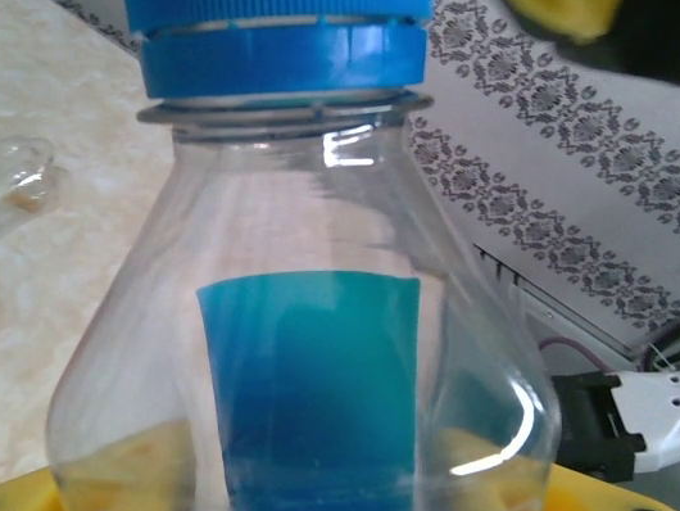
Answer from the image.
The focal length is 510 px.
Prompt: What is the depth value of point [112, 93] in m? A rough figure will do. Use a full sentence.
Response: The camera is separated from point [112, 93] by 0.53 metres.

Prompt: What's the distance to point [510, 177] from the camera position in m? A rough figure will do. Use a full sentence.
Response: Measured from the camera, point [510, 177] is 0.63 metres away.

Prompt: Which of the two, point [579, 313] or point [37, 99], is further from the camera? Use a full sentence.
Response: Looking at point [579, 313] and point [37, 99], the one further back is point [579, 313].

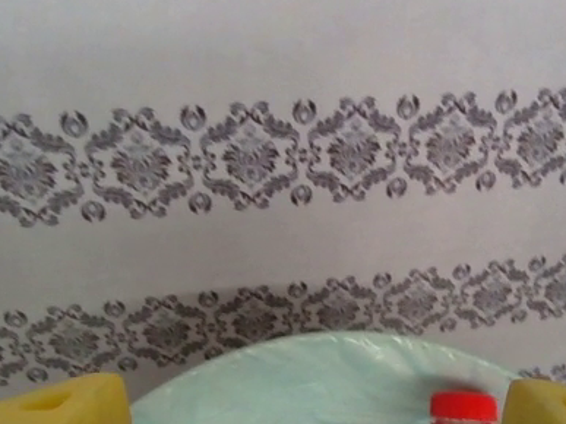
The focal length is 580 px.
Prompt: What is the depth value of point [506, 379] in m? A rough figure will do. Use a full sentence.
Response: The camera is separated from point [506, 379] by 0.26 metres.

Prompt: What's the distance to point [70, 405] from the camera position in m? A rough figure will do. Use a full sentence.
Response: Measured from the camera, point [70, 405] is 0.08 metres away.

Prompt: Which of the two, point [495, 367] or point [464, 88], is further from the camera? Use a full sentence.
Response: Looking at point [495, 367] and point [464, 88], the one further back is point [464, 88].

